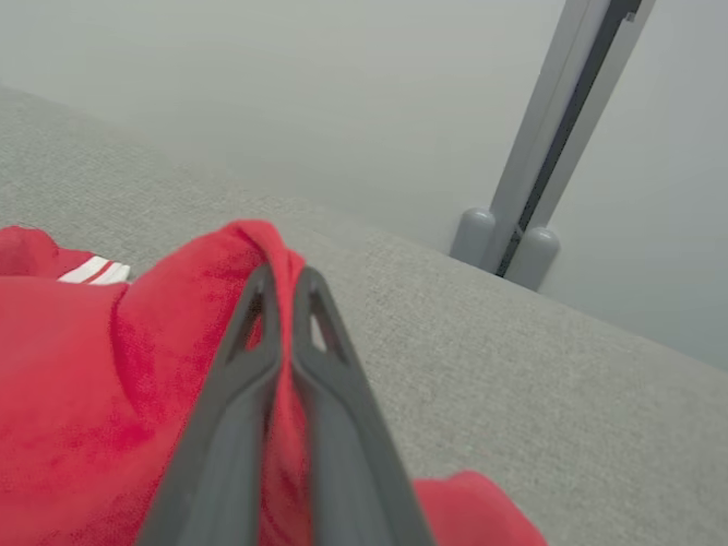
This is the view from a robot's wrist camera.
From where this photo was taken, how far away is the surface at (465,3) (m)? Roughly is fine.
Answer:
0.50
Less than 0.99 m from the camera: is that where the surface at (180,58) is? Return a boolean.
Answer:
True
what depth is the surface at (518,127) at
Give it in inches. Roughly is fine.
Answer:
21
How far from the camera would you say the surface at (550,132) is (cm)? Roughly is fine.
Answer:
54
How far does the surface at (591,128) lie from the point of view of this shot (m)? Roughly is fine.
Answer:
0.52
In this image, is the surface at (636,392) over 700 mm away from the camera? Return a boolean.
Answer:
False
